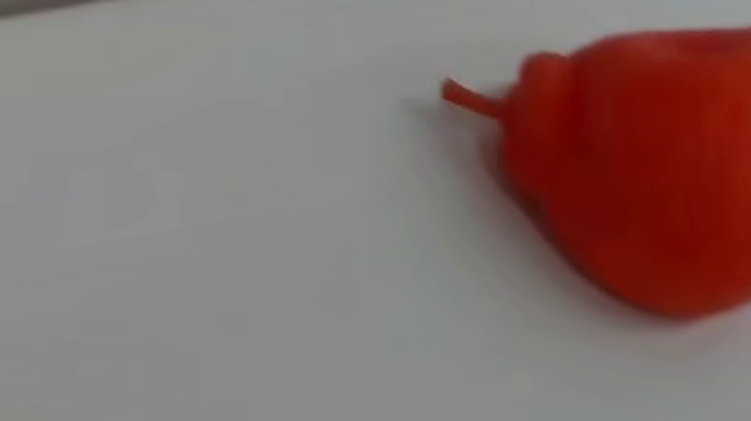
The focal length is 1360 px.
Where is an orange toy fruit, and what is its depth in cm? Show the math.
Position in the image: (662, 148)
Opposite edges: (616, 36), (680, 317)
Apparent span = sqrt((680 - 616)^2 + (317 - 36)^2) = 288 px
Physical span: about 7.7 cm
Depth = focal length * physical span / apparent span = 1360 * 7.7 / 288 = 36.4 cm
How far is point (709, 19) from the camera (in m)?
0.45
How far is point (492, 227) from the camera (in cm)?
37.2
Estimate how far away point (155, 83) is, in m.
0.36
